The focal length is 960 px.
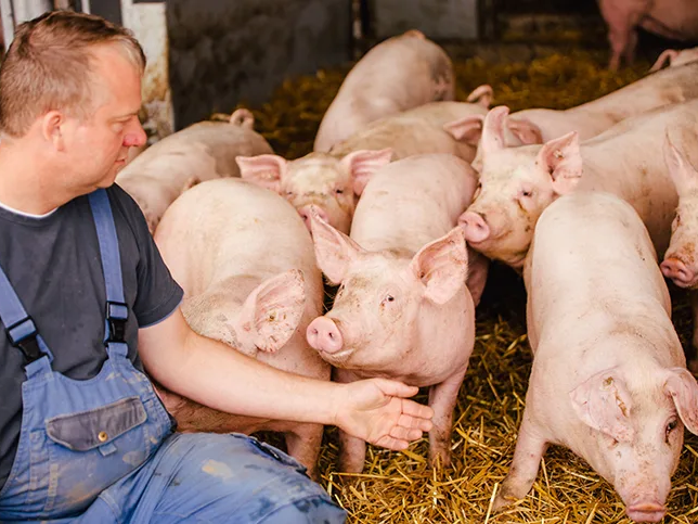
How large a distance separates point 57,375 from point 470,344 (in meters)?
1.83

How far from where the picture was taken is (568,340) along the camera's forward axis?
3206 millimetres

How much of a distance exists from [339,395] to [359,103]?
3.74m

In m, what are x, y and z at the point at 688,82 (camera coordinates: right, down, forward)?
(2.01, -1.06, 5.69)

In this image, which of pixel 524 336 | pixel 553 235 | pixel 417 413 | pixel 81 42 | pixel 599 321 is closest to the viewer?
pixel 81 42

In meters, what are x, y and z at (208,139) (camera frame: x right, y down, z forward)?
(-0.77, -0.67, 5.25)

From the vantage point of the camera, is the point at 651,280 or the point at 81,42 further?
the point at 651,280

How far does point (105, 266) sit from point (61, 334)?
8.2 inches

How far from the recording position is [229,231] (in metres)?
3.91

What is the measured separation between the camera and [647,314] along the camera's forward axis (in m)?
3.22

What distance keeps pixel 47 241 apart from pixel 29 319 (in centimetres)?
21

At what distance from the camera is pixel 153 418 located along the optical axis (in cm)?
245

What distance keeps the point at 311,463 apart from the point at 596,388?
3.81 ft

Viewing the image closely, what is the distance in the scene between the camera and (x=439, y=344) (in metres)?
3.47

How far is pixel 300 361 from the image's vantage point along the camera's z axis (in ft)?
10.9

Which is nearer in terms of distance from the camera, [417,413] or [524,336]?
[417,413]

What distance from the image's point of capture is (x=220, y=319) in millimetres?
3148

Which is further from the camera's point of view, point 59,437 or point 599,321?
point 599,321

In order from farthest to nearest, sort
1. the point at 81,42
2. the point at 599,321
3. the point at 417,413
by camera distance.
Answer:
1. the point at 599,321
2. the point at 417,413
3. the point at 81,42

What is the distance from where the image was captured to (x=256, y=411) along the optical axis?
2.61 meters

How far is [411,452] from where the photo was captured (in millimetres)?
3672

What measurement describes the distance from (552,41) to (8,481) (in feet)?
24.0

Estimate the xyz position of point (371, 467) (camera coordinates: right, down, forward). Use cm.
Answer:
(8, 77, 361)
